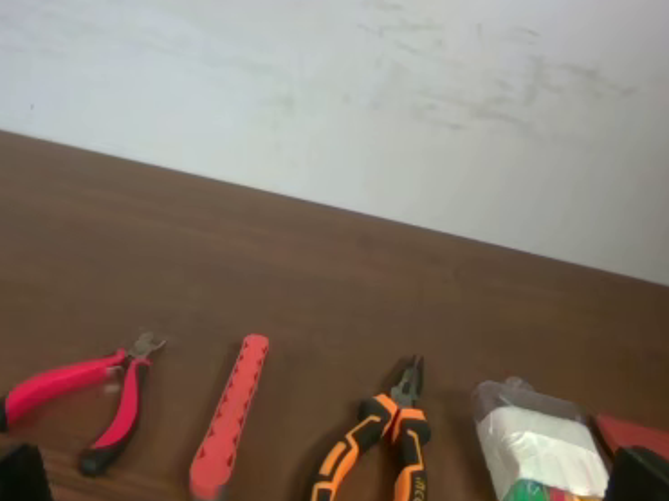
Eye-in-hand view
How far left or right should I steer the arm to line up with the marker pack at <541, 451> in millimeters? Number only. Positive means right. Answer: 117
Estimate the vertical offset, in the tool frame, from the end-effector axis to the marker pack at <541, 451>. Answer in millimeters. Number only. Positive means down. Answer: 152
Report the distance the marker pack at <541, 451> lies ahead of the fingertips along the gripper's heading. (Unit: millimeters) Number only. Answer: 170
